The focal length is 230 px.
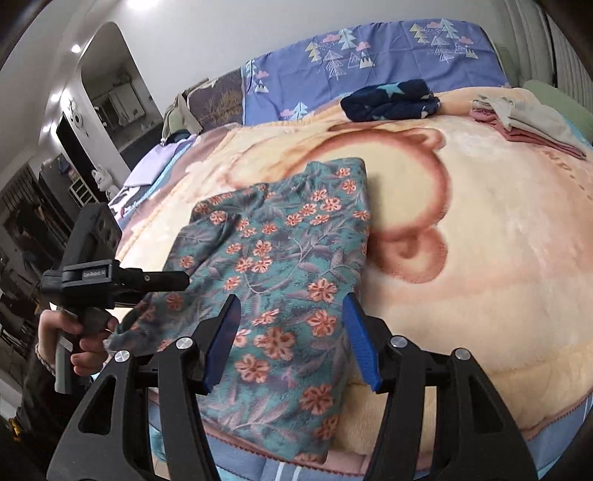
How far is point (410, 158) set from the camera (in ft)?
0.902

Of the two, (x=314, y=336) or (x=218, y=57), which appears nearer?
(x=314, y=336)

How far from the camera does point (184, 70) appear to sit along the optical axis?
1.260m

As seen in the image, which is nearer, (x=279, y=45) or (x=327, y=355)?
(x=327, y=355)

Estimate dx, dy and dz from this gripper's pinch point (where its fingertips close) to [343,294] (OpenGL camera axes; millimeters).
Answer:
(32, 0, -16)

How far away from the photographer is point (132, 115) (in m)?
2.712

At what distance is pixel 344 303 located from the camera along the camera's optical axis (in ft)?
0.378

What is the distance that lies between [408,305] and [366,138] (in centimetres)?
32.0

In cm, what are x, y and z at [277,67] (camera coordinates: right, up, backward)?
(-9.2, 97.2, -101.2)

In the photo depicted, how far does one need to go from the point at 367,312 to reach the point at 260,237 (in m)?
0.135

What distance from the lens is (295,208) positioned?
0.864ft

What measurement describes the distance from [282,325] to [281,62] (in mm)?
1357

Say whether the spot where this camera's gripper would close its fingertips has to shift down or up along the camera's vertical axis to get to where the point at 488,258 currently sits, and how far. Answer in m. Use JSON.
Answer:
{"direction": "up", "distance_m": 0.021}

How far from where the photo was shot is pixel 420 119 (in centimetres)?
36.3

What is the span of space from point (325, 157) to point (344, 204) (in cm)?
15.2

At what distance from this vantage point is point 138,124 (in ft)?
9.294

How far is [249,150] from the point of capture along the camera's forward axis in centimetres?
51.6

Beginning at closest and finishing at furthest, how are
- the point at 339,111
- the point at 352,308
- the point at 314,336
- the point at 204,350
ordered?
the point at 204,350 < the point at 352,308 < the point at 314,336 < the point at 339,111

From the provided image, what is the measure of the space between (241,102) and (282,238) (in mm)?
1277

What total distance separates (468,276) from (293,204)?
203 mm

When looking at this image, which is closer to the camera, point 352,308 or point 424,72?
point 352,308

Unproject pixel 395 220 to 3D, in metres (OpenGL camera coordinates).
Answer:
(0.101, 0.019, -0.210)

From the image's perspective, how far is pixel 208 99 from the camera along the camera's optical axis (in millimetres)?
1212

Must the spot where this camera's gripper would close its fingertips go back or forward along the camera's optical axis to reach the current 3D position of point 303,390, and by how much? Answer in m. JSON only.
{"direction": "back", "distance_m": 0.024}

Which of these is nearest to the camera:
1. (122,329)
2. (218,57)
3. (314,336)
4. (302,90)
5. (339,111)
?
(314,336)

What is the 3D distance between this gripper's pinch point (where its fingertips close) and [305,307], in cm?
1.7

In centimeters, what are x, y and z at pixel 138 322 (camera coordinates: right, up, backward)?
(-14.7, -7.9, -16.8)
